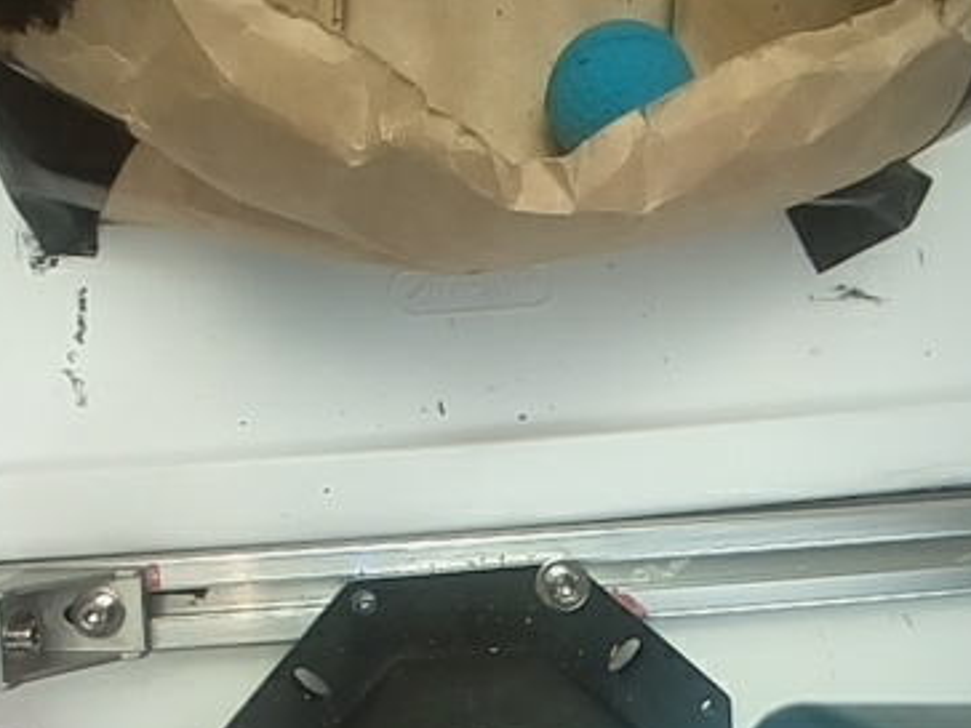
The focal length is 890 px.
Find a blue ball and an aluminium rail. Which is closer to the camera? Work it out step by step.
Blue ball: at (617, 76), depth ≈ 23.4 cm
Aluminium rail: at (676, 558), depth ≈ 26.8 cm
Comparison: 23.4 < 26.8
Answer: blue ball
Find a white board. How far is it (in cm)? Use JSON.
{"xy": [489, 385], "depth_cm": 27.1}
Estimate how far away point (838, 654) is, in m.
0.267
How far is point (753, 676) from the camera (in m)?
0.269
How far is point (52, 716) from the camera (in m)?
0.285
